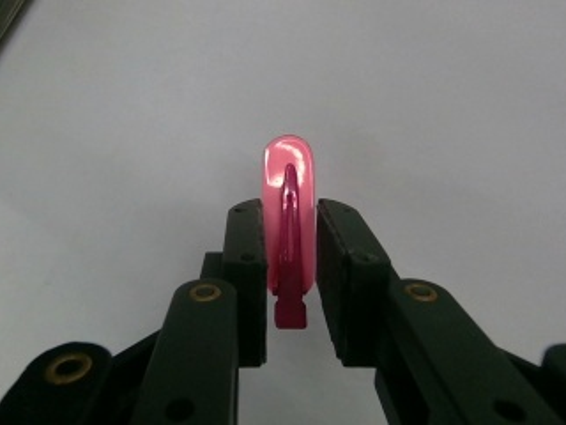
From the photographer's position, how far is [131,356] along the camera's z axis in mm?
65

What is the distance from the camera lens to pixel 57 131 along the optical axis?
0.490ft

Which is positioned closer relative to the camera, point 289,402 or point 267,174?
point 267,174

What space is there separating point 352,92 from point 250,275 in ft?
0.320

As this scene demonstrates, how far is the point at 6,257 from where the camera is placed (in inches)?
5.76

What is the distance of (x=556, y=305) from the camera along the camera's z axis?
14.0cm

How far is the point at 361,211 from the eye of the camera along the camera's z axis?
144 mm

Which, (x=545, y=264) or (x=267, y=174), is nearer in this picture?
(x=267, y=174)

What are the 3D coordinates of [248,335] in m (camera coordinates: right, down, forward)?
(-0.007, 0.025, 0.077)

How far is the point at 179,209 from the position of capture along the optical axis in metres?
0.146

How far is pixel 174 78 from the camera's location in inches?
5.90

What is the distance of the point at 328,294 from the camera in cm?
8.8

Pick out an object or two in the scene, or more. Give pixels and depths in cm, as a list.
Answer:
- white sheet [458,107]: 14.6 cm
- pink clip [289,186]: 9.4 cm

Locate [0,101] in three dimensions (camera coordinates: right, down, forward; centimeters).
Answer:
(-11.7, -4.6, 15.1)

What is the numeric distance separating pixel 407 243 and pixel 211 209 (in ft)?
0.241

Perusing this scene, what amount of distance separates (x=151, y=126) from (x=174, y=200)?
0.102 ft

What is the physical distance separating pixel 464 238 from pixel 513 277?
22 mm
